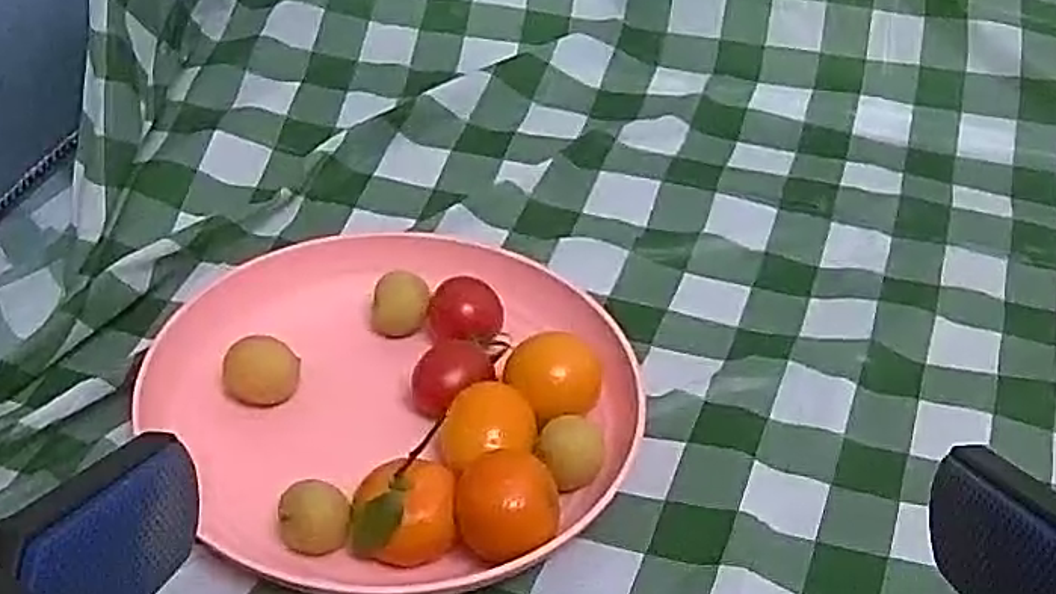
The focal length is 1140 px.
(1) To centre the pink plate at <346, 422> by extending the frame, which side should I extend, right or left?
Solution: Left
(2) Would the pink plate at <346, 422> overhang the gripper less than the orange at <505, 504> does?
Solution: No
